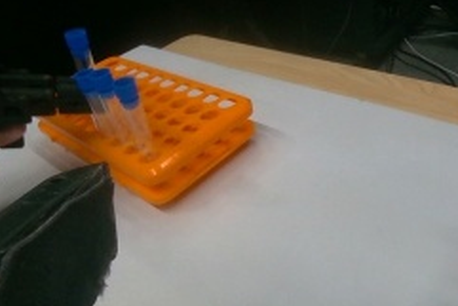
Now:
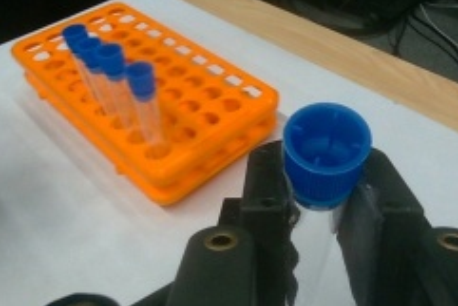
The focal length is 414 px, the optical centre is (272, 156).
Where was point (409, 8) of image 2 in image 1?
[394, 43]
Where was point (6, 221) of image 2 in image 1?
hidden
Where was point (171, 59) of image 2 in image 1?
[159, 91]
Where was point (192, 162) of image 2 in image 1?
[180, 162]
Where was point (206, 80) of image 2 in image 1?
[188, 101]
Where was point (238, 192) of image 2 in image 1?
[225, 192]
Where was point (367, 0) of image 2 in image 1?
[352, 42]
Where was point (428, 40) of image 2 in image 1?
[417, 70]
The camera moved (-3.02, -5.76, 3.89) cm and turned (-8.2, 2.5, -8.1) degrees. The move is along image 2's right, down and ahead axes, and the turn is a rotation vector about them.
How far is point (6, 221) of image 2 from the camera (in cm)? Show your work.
In image 1: hidden, so can't triangulate
Depth by eye ≈ 30.3 cm
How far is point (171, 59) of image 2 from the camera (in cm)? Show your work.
In image 1: (159, 91)
Lens distortion: small
Without the rotation = (159, 91) rotated by (8.2, -2.5, 8.1) degrees = (150, 10)
Shift in y = 10 - 59 = -49 px
Pixels from centre = 10 - 156 = -146 px
Depth = (focal length × move down - pixels from centre × move ahead) / shift = (414 × (-5.76) - (-146) × 3.89) / (-49) = (-2384.64 - (-567.94)) / (-49) = -1816.7 / (-49) = 37.1 cm
